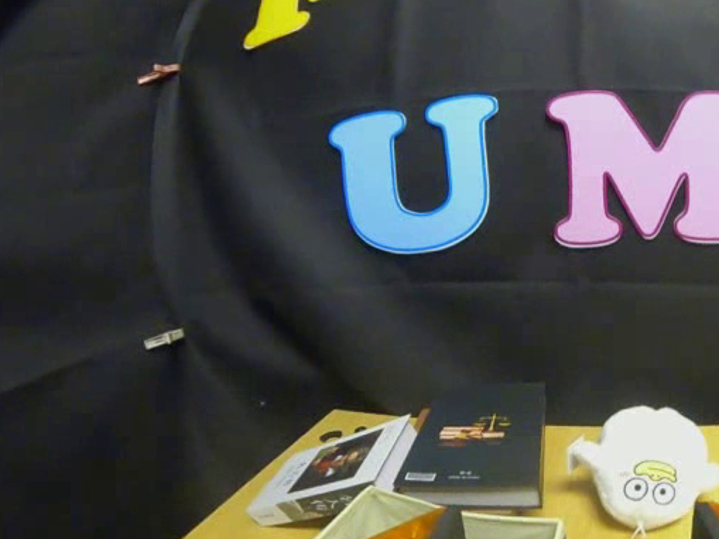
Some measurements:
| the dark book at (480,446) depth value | 50cm |
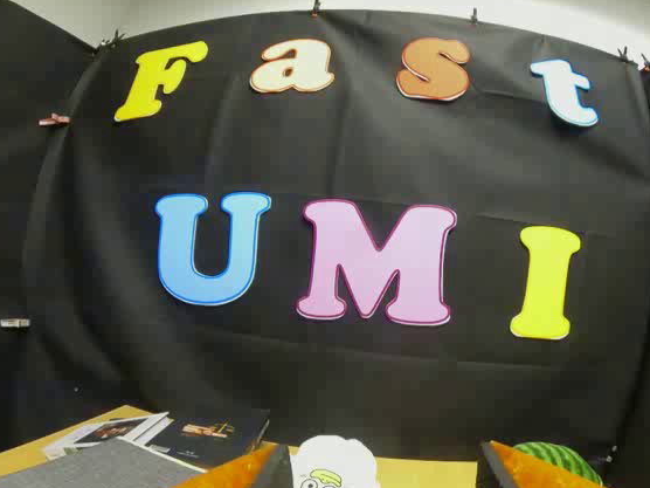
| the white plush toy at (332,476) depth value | 49cm |
